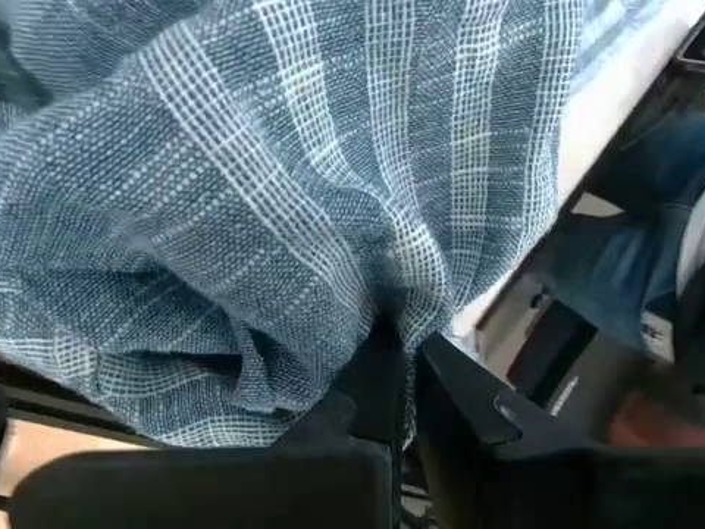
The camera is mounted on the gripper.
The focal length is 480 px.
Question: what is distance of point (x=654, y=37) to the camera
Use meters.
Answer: roughly 0.406 meters

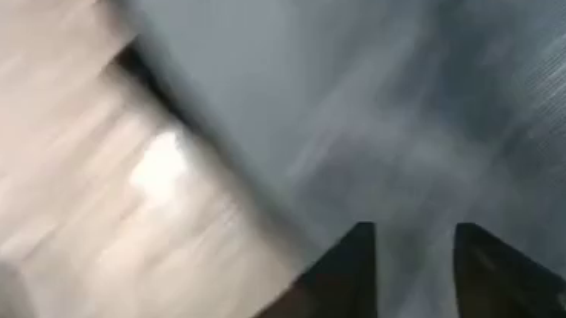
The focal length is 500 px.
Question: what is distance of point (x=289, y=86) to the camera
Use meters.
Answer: roughly 0.178 meters

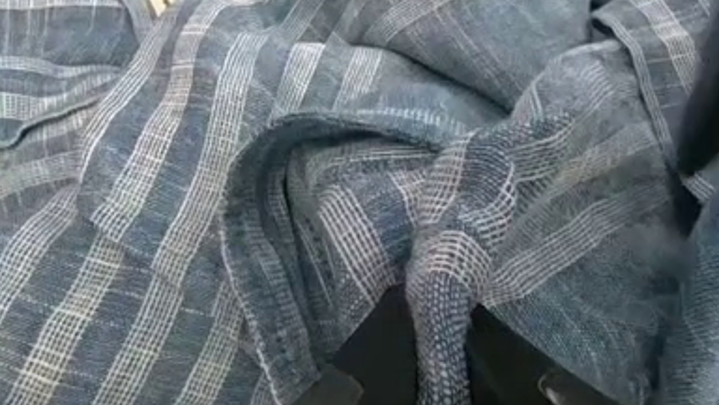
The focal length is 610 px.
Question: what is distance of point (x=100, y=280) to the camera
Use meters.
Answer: roughly 0.162 meters

